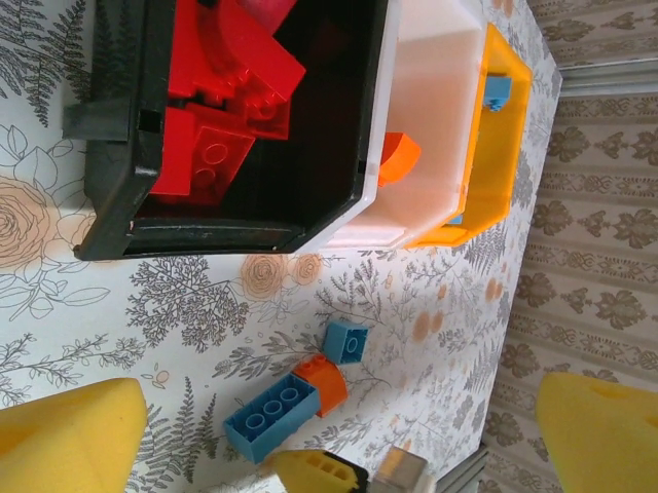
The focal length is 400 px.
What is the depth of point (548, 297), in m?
0.747
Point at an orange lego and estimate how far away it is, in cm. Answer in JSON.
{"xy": [327, 382], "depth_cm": 31.6}
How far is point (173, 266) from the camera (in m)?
0.226
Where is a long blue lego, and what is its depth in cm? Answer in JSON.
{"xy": [270, 416], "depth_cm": 27.8}
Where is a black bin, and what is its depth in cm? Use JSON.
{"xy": [118, 195], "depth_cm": 13.4}
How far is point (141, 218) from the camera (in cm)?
16.1
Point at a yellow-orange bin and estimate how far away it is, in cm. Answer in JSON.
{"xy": [494, 163], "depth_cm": 39.1}
